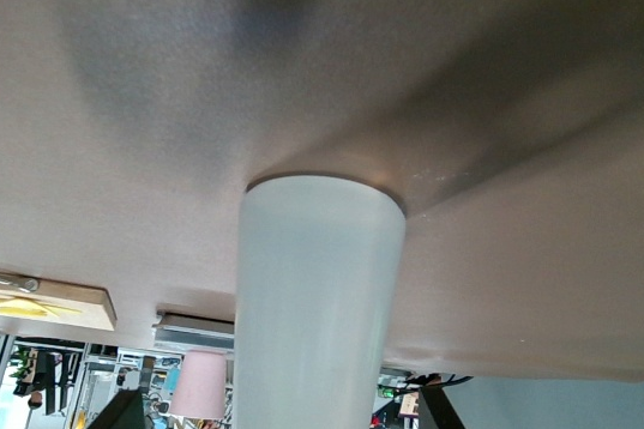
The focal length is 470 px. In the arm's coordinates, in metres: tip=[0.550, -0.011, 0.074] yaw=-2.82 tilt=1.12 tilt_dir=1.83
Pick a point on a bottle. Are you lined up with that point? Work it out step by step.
Bottle: pixel (311, 344)
Where the gripper would land if it went straight down: (282, 393)
Gap right in the picture ≈ 0.008 m
Gap up in the picture ≈ 0.006 m
Picture right, in the arm's axes = (cos(yaw), sin(yaw)) = (cos(-2.82), sin(-2.82)) = (-0.949, -0.316)
Picture up, in the arm's axes = (-sin(yaw), cos(yaw)) = (0.316, -0.949)
Move = gap right * picture right + gap up * picture up = 0.008 * (-0.949, -0.316) + 0.006 * (0.316, -0.949) = (-0.006, -0.008) m
Goal = tip + move = (0.550, -0.011) + (-0.006, -0.008) = (0.544, -0.019) m
Length of the move = sqrt((-0.006)^2 + (-0.008)^2) = 0.010 m
Lined up (within 0.02 m)? 0.010 < 0.02, so yes
